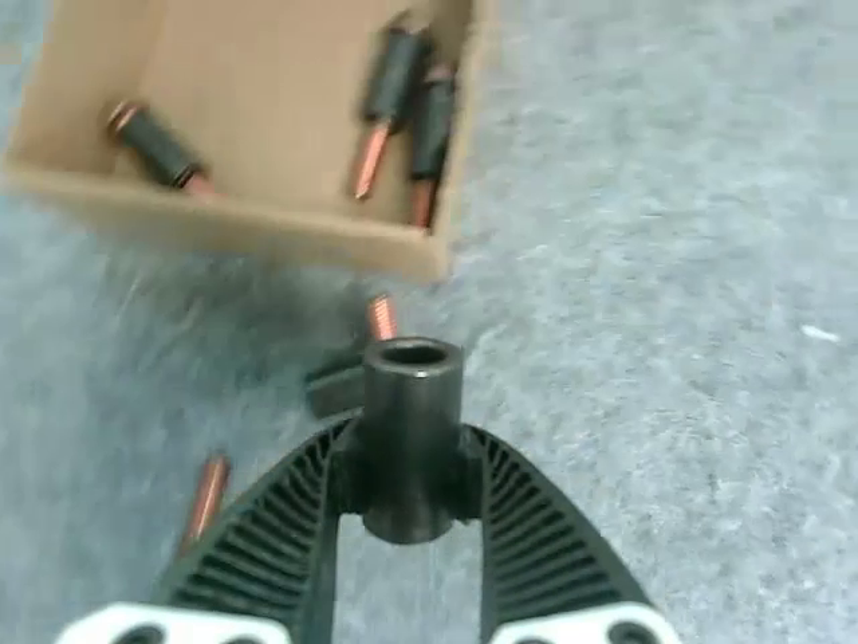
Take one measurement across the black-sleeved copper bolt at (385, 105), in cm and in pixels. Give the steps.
Physical size: about 1.6 cm
Edge pixels: (366, 99), (406, 113)
Size in pixels = sqrt((406 - 366)^2 + (113 - 99)^2) = 42 px
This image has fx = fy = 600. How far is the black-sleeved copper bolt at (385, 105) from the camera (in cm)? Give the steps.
Depth = focal length * physical size / size in pixels = 600 * 1.6 / 42 = 22.9 cm
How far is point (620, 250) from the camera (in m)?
0.227
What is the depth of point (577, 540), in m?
0.091
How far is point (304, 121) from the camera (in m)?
0.252
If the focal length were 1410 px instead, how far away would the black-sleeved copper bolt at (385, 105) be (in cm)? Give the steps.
Depth = focal length * physical size / size in pixels = 1410 * 1.6 / 42 = 53.7 cm
